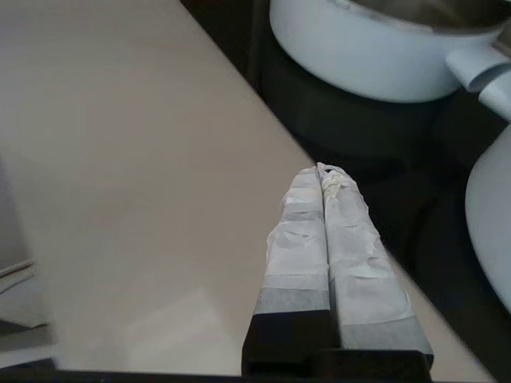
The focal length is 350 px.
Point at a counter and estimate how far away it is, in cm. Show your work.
Position in the image: (126, 161)
Endpoints: (17, 210), (288, 133)
Apparent span = sqrt((288 - 17)^2 + (210 - 133)^2) = 282 px
True span ≈ 26.5 cm
Distance = focal length * true span / apparent span = 350 * 26.5 / 282 = 32.9 cm
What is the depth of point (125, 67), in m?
0.416
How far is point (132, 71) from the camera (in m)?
0.413
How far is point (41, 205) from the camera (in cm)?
29.9
